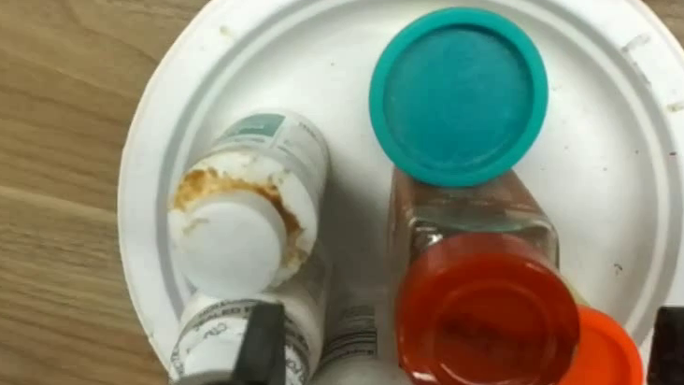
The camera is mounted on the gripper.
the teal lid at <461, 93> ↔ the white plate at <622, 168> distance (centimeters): 9
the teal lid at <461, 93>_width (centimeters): 5
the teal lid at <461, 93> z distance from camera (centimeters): 20
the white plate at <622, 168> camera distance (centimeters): 25
